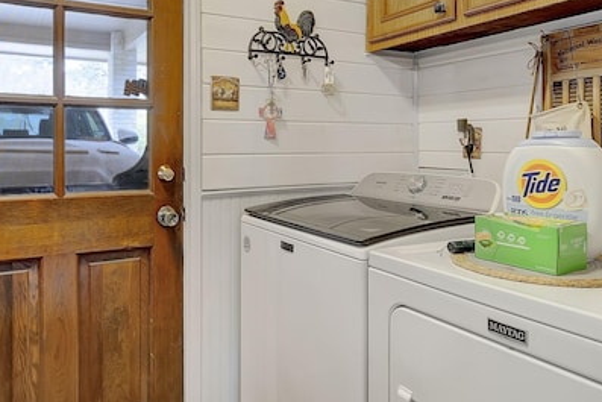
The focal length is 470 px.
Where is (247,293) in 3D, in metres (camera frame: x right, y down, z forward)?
(-0.21, 0.35, 1.78)

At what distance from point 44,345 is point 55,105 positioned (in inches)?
31.8

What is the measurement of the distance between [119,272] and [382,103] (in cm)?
137

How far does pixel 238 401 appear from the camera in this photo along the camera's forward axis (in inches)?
76.0

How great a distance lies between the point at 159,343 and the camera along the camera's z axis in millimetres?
1727

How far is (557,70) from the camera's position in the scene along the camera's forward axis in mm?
1749

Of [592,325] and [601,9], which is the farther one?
[601,9]

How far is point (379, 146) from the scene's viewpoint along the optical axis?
7.25 feet

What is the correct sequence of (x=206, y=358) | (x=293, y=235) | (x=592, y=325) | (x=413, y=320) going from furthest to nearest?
(x=206, y=358), (x=293, y=235), (x=413, y=320), (x=592, y=325)

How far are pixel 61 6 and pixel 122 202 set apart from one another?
27.6 inches

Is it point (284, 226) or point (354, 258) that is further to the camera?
point (284, 226)

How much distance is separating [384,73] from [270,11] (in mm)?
636

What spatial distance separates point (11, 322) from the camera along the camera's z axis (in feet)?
4.78

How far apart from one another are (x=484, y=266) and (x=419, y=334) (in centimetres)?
21

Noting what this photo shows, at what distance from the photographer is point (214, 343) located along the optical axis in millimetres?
1853

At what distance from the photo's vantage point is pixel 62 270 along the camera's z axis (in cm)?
152

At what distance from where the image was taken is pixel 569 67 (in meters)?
1.72

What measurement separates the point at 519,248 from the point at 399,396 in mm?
440

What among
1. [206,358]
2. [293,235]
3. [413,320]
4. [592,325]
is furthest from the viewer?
[206,358]

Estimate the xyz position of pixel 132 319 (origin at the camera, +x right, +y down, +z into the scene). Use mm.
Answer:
(-618, 430, 1674)

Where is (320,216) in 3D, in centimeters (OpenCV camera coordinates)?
(6, 5, 158)

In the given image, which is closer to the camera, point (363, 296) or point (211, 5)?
point (363, 296)

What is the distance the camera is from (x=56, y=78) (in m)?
1.46
